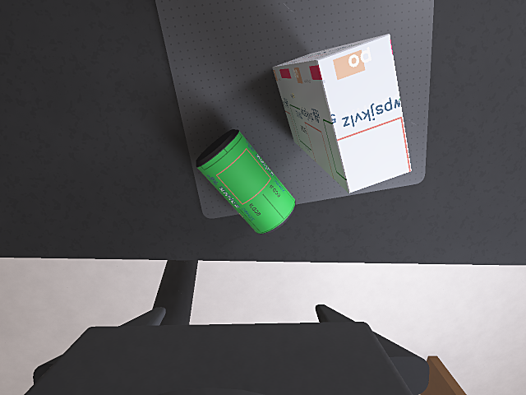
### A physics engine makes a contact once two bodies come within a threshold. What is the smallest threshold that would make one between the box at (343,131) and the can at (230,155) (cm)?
4.5

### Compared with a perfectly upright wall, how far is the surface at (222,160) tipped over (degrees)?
90

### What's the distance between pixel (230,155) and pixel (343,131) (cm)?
16.2

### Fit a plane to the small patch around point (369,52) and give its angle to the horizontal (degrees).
0

